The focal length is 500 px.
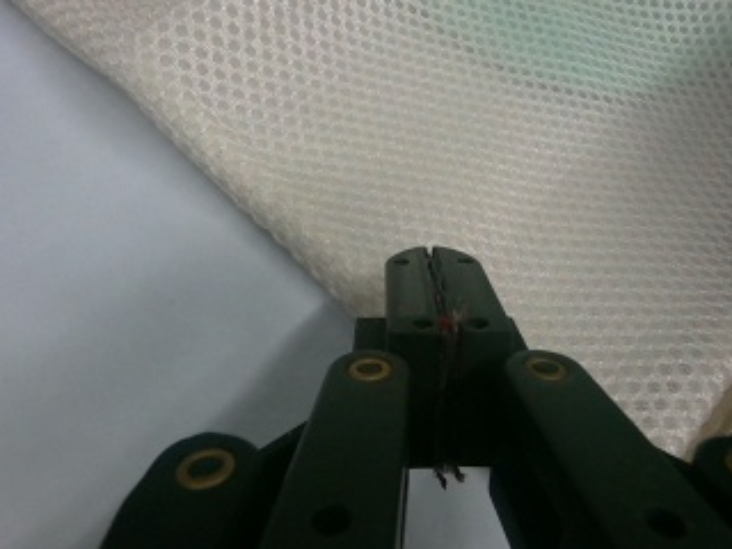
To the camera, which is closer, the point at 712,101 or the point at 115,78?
the point at 115,78

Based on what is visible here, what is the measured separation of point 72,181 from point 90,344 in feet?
0.137

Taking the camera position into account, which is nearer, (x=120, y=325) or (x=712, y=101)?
(x=120, y=325)

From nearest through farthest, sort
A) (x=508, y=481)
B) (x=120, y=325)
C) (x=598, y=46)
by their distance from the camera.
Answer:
(x=508, y=481) → (x=120, y=325) → (x=598, y=46)

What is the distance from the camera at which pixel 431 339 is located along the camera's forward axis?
7.5cm

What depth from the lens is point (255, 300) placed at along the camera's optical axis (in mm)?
114

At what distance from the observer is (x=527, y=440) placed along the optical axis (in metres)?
0.061

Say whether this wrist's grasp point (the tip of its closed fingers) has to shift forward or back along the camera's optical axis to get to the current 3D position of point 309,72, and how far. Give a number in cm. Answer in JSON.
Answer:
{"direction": "forward", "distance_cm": 2.1}

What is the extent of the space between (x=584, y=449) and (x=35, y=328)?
10.7cm

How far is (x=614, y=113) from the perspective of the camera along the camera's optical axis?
14.8cm

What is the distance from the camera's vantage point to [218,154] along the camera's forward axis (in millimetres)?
121

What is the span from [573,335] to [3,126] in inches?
5.86

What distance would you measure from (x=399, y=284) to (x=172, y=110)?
0.076 m

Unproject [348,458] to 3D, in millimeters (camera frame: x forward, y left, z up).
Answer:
(55, 2, -20)

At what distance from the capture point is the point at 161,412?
0.333 ft

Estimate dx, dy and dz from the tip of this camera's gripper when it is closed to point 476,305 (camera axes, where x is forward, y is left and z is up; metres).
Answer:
(-0.031, -0.004, 0.001)

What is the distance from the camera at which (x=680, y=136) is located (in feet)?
0.487

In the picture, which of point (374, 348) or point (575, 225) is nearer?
point (374, 348)

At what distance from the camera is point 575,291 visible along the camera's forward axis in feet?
0.401

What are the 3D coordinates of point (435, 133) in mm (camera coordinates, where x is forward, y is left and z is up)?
(137, -20, 39)

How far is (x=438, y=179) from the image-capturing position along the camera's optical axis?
0.429 ft

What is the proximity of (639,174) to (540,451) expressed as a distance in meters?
0.114

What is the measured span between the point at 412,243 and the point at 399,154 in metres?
0.027

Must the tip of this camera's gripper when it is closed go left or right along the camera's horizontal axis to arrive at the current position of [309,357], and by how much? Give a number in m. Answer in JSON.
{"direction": "left", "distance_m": 0.026}

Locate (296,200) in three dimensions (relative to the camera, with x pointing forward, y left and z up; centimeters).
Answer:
(12.0, 1.7, 1.8)

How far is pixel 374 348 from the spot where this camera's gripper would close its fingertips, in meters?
0.035

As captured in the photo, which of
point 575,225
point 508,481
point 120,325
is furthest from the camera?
point 575,225
